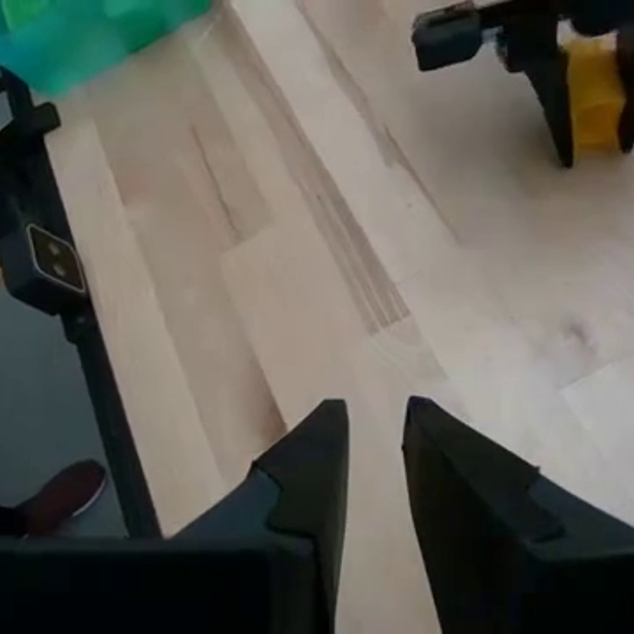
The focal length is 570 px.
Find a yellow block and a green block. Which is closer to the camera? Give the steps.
Yellow block: pixel (596, 87), depth ≈ 30.7 cm
Green block: pixel (55, 41), depth ≈ 42.6 cm
Compare the depths: 30.7 < 42.6
Closer: yellow block
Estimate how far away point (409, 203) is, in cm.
35.6
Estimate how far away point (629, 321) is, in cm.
29.9
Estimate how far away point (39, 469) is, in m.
1.317
